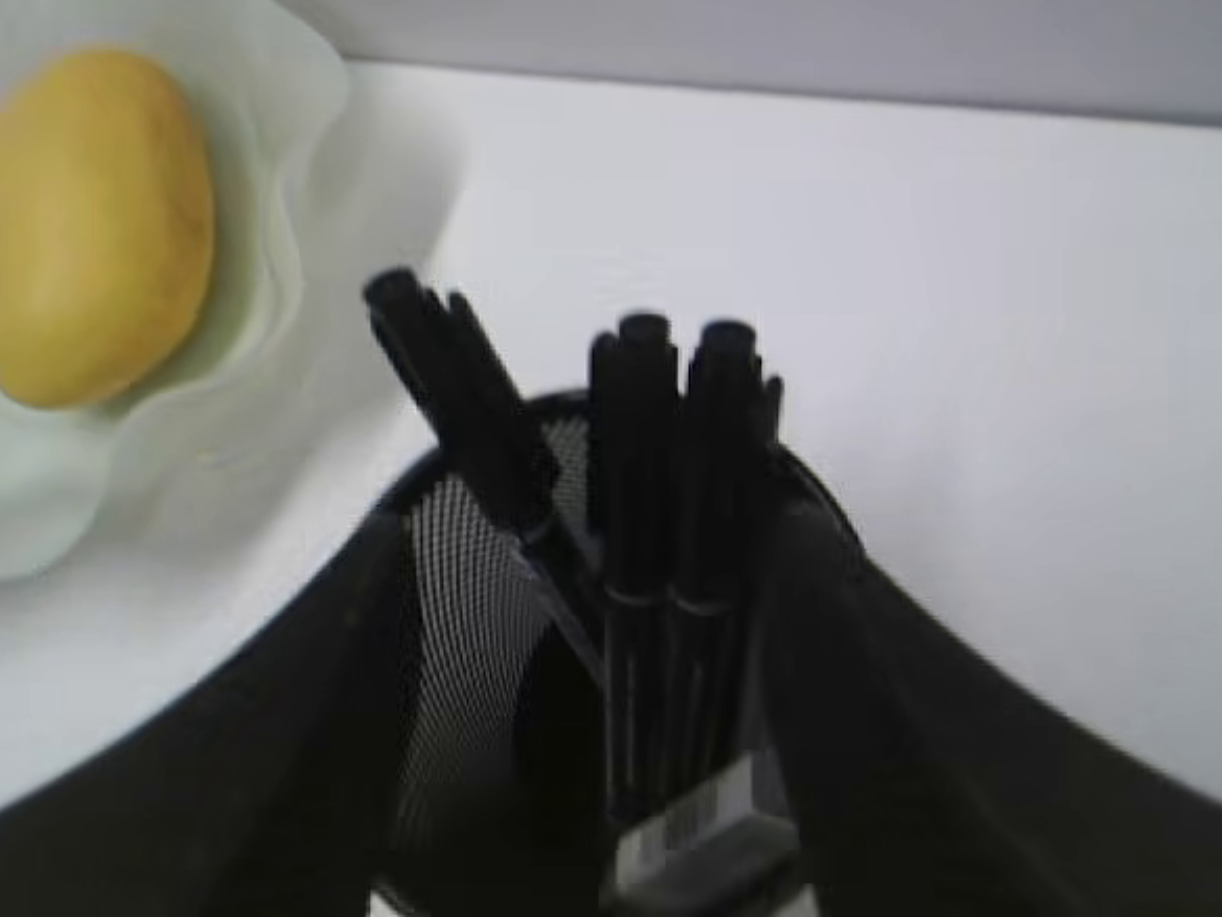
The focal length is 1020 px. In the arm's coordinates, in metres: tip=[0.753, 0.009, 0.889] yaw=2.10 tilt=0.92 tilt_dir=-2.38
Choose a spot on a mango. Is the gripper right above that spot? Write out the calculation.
Mango: pixel (93, 225)
Spot straight below the gripper: (642, 637)
Error right in the image ≈ -0.159 m
Error up in the image ≈ 0.131 m
Image right, in the arm's axes = (cos(yaw), sin(yaw)) = (cos(2.10), sin(2.10)) = (-0.505, 0.863)
Image up, in the arm's axes = (-sin(yaw), cos(yaw)) = (-0.863, -0.505)
Move = error right × image right + error up × image up = -0.159 × (-0.505, 0.863) + 0.131 × (-0.863, -0.505) = (-0.033, -0.203) m
Goal = tip + move = (0.753, 0.009) + (-0.033, -0.203) = (0.720, -0.194) m
Length of the move = √((-0.033)² + (-0.203)²) = 0.206 m
Lined up (within 0.02 m)? 0.206 ≥ 0.02, so no
